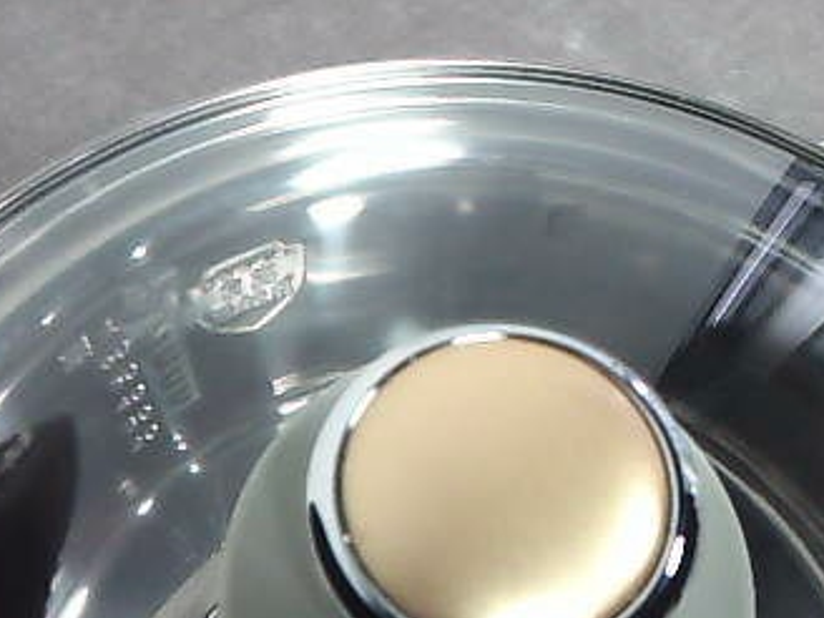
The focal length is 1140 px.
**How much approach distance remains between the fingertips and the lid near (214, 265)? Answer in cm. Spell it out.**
Ten centimetres

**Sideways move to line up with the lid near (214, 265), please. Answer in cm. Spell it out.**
Left: five centimetres

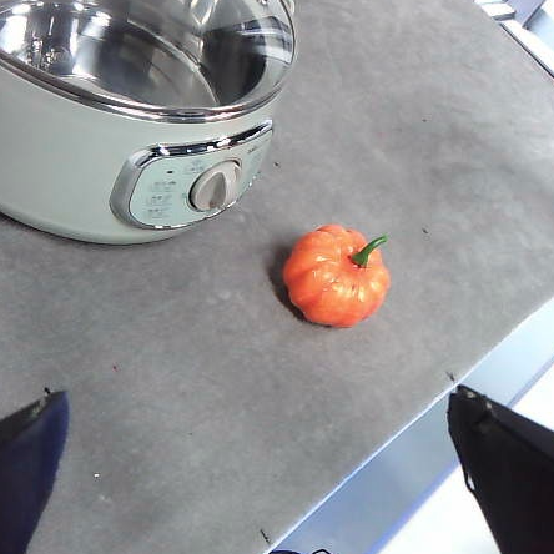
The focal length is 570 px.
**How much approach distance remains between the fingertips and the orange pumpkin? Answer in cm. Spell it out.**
Twenty-nine centimetres

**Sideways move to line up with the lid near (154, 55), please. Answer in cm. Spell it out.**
Left: nine centimetres

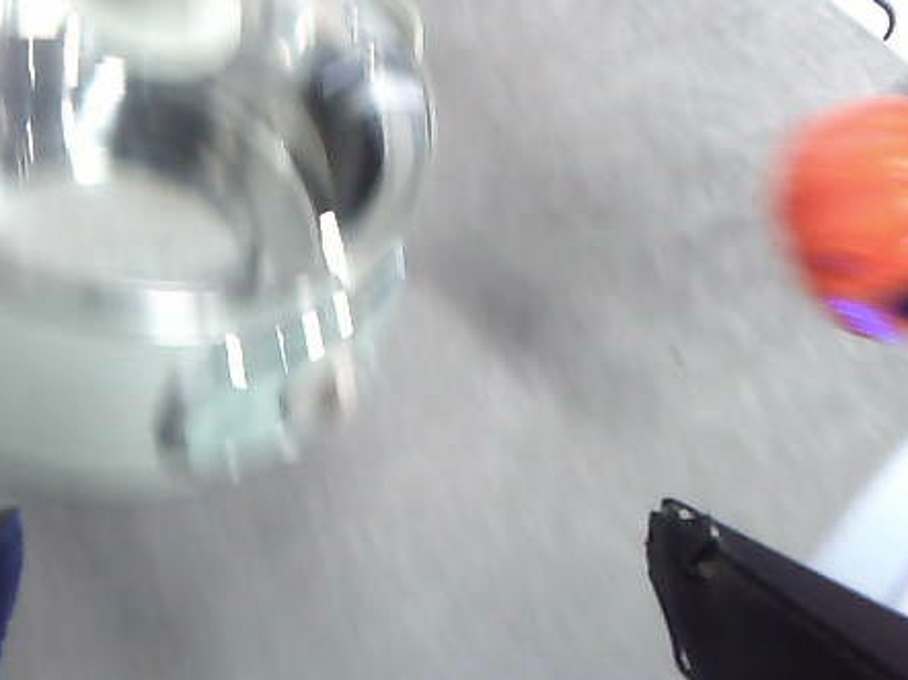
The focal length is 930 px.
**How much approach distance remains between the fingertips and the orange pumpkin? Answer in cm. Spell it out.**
Sixteen centimetres

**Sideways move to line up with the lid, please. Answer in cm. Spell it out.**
Left: thirteen centimetres

